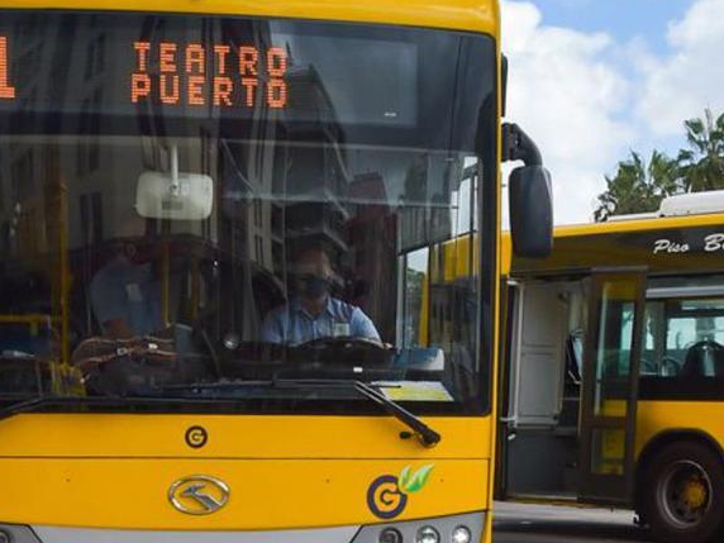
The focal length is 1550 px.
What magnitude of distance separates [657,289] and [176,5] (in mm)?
7939

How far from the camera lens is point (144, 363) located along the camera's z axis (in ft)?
20.6

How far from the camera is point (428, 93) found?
664cm

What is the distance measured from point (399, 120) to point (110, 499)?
1.98 metres

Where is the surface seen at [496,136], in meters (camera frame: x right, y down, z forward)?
(0.58, -0.59, 6.72)

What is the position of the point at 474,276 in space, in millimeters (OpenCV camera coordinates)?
(474, 21, 6601)

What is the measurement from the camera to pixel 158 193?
6.33 metres

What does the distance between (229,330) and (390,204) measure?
2.86 ft

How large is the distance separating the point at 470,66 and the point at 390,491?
186 centimetres

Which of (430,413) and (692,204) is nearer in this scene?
(430,413)

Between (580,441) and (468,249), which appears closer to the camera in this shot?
(468,249)

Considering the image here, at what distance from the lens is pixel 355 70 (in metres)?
6.57

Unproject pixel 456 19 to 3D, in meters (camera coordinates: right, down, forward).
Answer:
(0.41, -1.10, 6.75)

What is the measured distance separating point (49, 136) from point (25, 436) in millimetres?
1228

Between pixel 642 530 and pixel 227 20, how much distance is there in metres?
9.41

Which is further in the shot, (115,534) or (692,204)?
(692,204)

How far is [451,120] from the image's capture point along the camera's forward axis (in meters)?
6.64

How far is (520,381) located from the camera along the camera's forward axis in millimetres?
14390

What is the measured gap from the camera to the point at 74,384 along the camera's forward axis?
6.20m

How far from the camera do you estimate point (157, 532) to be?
20.4 ft

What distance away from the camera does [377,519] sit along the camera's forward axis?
6412 mm
